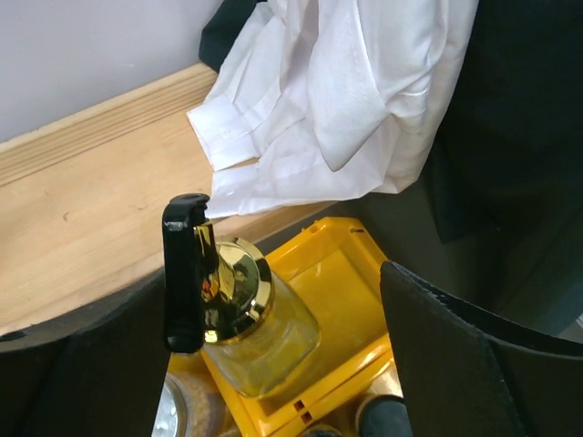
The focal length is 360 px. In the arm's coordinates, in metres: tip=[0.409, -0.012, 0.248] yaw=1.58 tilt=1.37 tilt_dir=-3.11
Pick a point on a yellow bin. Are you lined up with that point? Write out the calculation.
Yellow bin: at (331, 263)
Where the gripper would land if lowered vertically: (304, 351)
Offset right in the picture ≈ 0.031 m
Offset up in the picture ≈ 0.090 m
Picture right, in the arm's axes = (cos(yaw), sin(yaw)) = (cos(1.58), sin(1.58)) = (-0.009, 1.000)
Picture up, in the arm's axes = (-sin(yaw), cos(yaw)) = (-1.000, -0.009)
Move = offset right · picture right + offset up · picture up = 0.031 · (-0.009, 1.000) + 0.090 · (-1.000, -0.009) = (-0.090, 0.030) m
Target = tip + move = (0.409, -0.012) + (-0.090, 0.030) = (0.319, 0.018) m
Length of the move = √((-0.090)² + 0.030²) = 0.095 m
Lined up (within 0.02 m)? 0.095 ≥ 0.02, so no
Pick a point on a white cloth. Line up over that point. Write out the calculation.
White cloth: at (332, 90)
Where the gripper would land if lowered vertically: (304, 351)
Offset right in the picture ≈ 0.025 m
Offset up in the picture ≈ 0.088 m
Picture right, in the arm's axes = (cos(yaw), sin(yaw)) = (cos(1.58), sin(1.58)) = (-0.009, 1.000)
Picture up, in the arm's axes = (-sin(yaw), cos(yaw)) = (-1.000, -0.009)
Move = offset right · picture right + offset up · picture up = 0.025 · (-0.009, 1.000) + 0.088 · (-1.000, -0.009) = (-0.088, 0.024) m
Target = tip + move = (0.409, -0.012) + (-0.088, 0.024) = (0.321, 0.012) m
Length of the move = √((-0.088)² + 0.024²) = 0.091 m
Lined up before moving (within 0.02 m)? 0.091 ≥ 0.02, so no
